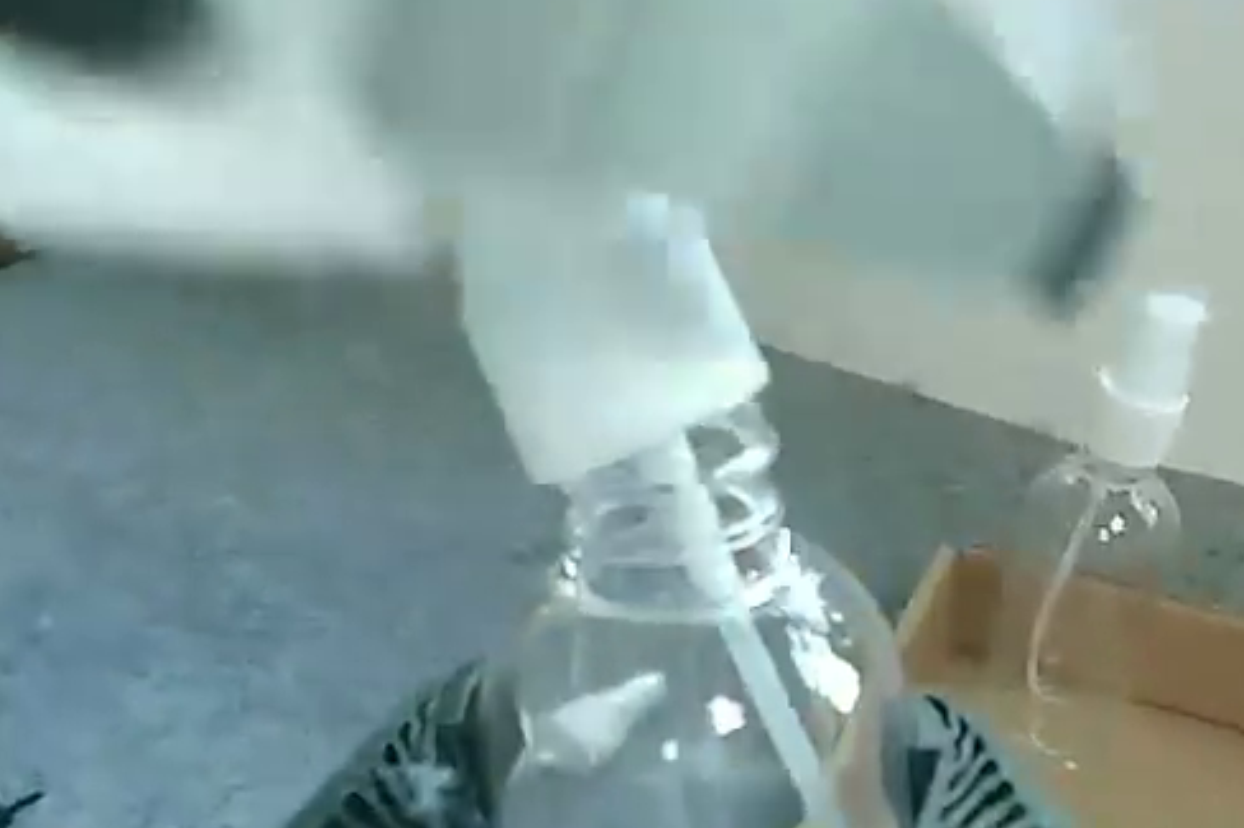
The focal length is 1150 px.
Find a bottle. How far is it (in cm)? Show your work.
Location: (1097, 528)
Opposite edges: (1023, 503), (1175, 544)
Span in the image = sqrt((1175 - 1023)^2 + (544 - 503)^2) = 157 px
Actual span: about 4.0 cm
Depth = focal length * actual span / span in the image = 1150 * 4.0 / 157 = 29.3 cm
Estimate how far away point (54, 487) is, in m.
0.450
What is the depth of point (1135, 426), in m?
0.275
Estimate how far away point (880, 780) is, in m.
0.104
